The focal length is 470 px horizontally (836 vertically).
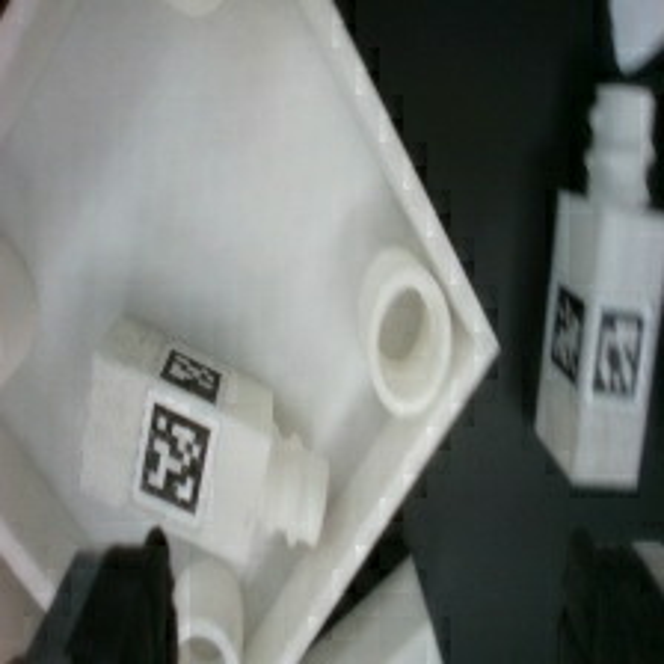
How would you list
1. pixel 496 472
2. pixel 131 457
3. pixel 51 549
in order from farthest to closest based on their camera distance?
1. pixel 496 472
2. pixel 51 549
3. pixel 131 457

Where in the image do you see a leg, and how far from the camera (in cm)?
[197, 440], 16.8 cm

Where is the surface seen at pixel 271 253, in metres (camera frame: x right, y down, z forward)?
(-0.027, -0.017, 0.193)

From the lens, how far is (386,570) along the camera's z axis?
0.734 ft

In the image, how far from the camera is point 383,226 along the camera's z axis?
0.647 feet

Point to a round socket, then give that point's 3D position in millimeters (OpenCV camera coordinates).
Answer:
(401, 321), at (28, -1, 203)

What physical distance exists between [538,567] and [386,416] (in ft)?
0.309

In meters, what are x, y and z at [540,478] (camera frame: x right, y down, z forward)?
(0.099, 0.042, 0.228)

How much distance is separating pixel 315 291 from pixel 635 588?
0.141 metres

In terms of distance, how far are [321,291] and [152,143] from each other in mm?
74

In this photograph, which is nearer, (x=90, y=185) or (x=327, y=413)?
(x=90, y=185)

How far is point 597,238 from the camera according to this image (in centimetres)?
18.5

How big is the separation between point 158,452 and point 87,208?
0.062 metres

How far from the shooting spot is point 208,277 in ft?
0.626

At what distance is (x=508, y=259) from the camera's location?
21.0 cm

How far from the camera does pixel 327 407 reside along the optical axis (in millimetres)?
205

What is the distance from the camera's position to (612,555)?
0.245 feet

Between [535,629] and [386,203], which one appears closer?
[386,203]

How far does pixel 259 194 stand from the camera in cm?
18.9
